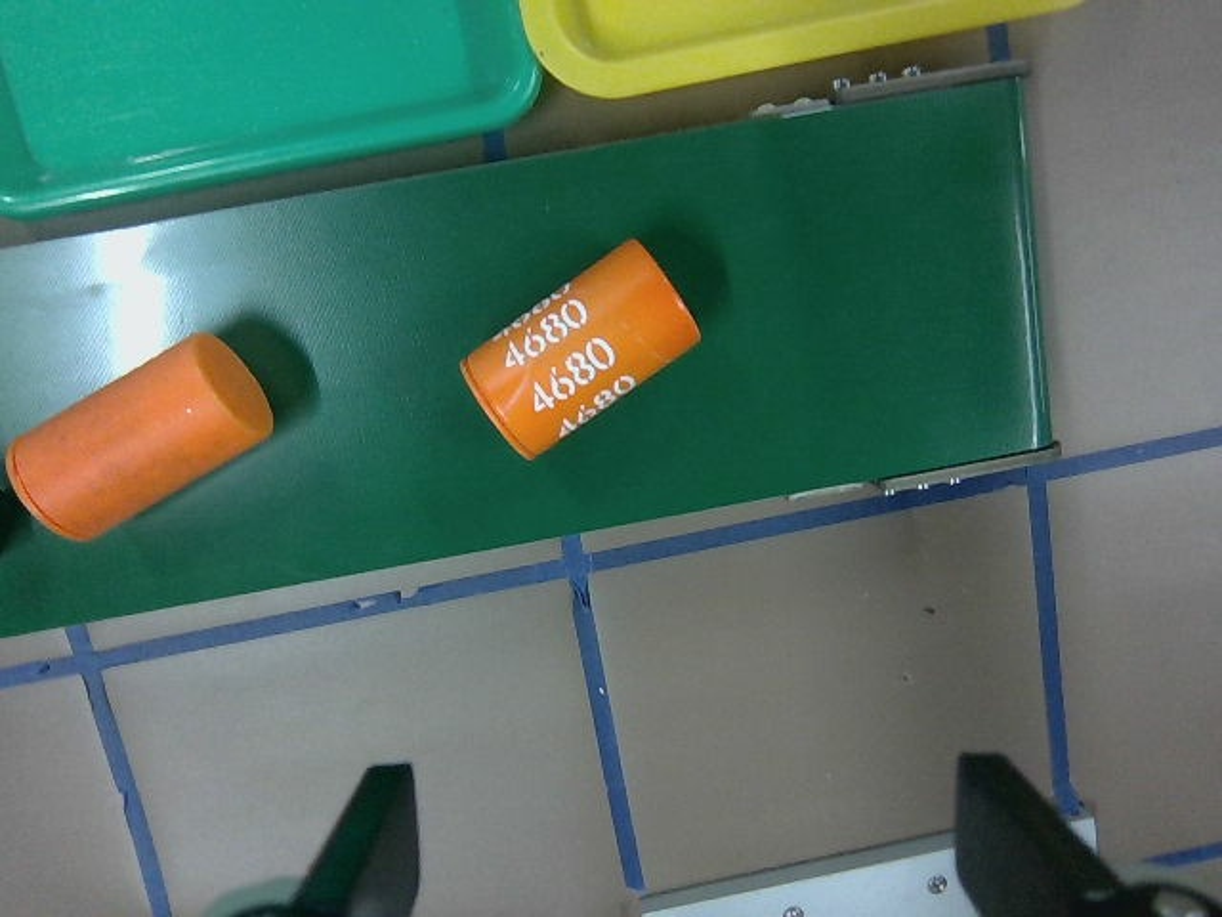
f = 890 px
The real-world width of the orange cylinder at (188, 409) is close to 45 millimeters.
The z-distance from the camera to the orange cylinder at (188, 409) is 324 millimeters.
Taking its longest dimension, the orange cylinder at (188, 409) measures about 94 millimeters.
